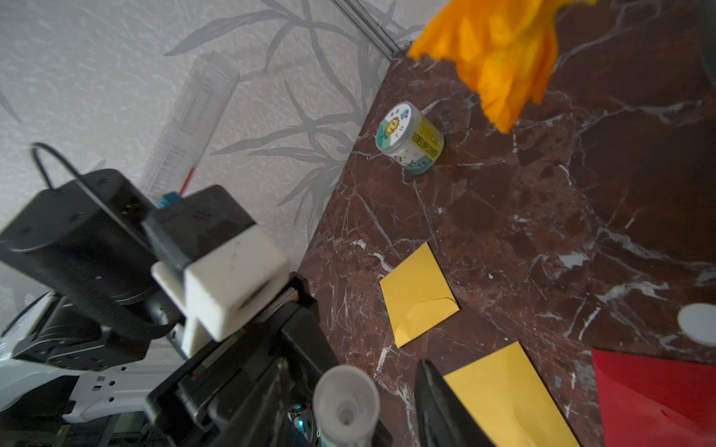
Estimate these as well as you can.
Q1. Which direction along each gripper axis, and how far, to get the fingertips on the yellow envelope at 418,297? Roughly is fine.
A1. Using the gripper's own axes, the move from the fingertips to the yellow envelope at 418,297 is 0.10 m to the right, 0.16 m down and 0.22 m forward.

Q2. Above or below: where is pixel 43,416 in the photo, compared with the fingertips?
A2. In the photo, pixel 43,416 is below the fingertips.

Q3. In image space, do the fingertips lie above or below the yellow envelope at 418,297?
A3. In the image, the fingertips are below the yellow envelope at 418,297.

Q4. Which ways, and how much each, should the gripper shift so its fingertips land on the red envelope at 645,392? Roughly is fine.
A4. Roughly 0.22 m to the right, 0.10 m down and 0.05 m forward.

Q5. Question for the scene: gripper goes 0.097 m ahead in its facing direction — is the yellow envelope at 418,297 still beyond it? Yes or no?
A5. Yes.

